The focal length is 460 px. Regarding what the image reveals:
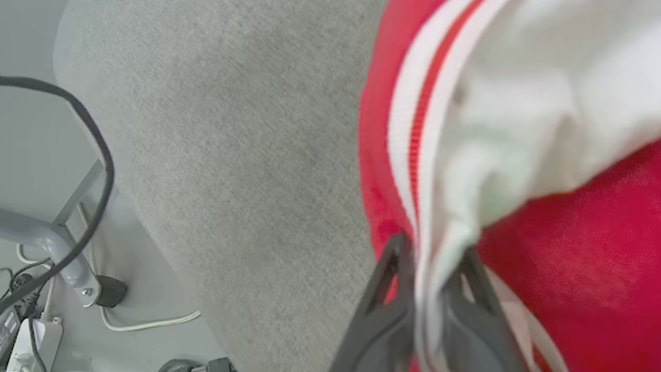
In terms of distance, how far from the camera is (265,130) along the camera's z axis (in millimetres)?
207

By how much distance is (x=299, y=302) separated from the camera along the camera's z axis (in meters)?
0.176

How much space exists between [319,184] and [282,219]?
22 millimetres

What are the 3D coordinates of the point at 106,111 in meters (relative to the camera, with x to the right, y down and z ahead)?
(-0.134, -0.045, 0.309)

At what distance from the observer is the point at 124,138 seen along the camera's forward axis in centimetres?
28.9

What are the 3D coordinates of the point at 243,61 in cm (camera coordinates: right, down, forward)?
(-3.9, -5.8, 22.8)

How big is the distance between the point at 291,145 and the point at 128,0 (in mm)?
191

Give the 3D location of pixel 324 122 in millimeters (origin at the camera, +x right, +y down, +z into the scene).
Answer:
(-2, -25, 186)

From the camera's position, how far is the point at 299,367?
0.565 ft

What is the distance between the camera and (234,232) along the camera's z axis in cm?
20.7

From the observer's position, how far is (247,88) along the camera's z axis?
0.221 metres

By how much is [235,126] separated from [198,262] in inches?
2.53

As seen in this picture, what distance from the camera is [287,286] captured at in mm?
182

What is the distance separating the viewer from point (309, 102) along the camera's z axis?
194 millimetres

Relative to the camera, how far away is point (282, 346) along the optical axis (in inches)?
7.06

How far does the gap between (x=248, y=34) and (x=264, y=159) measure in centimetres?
6.6

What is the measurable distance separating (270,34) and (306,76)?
0.116 ft
